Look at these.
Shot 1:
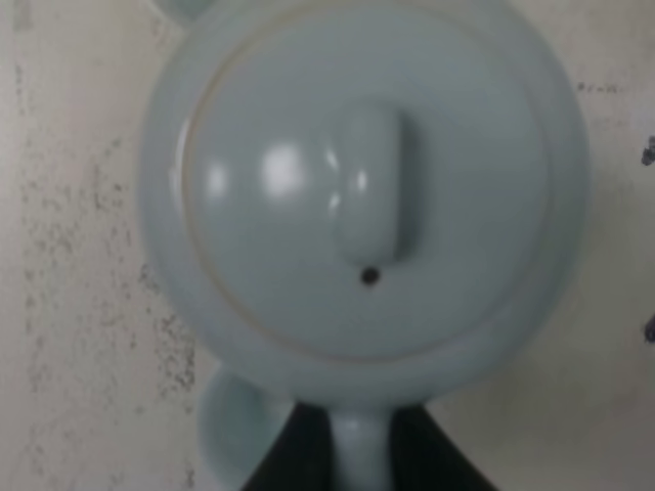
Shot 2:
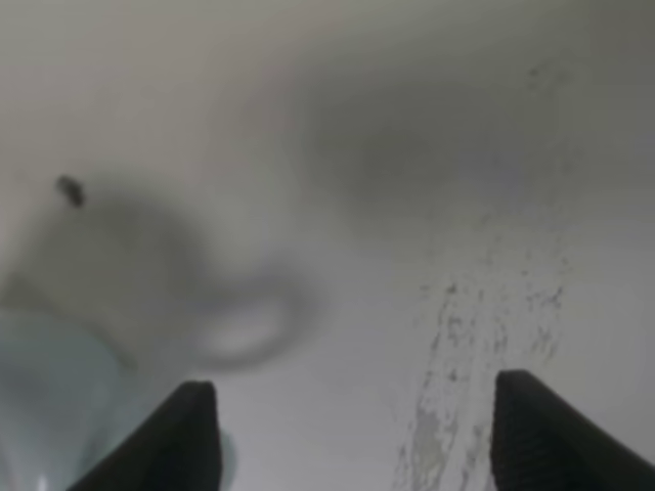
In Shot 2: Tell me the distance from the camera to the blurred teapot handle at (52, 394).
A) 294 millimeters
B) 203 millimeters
B
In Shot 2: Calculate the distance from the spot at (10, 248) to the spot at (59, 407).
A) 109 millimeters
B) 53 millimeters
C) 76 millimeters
B
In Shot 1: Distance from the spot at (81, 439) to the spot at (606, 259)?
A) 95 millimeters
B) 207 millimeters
B
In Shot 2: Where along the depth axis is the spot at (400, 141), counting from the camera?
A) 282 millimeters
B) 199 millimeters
B
